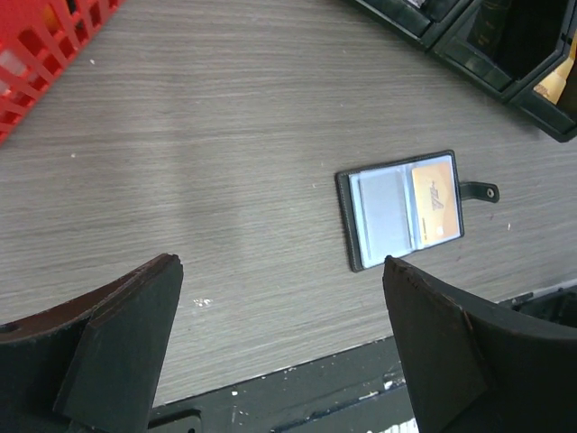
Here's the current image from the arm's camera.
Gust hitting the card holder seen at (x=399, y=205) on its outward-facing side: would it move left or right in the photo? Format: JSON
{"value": "left"}
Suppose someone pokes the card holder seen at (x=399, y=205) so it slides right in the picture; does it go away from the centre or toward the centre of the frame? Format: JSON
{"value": "away from the centre"}
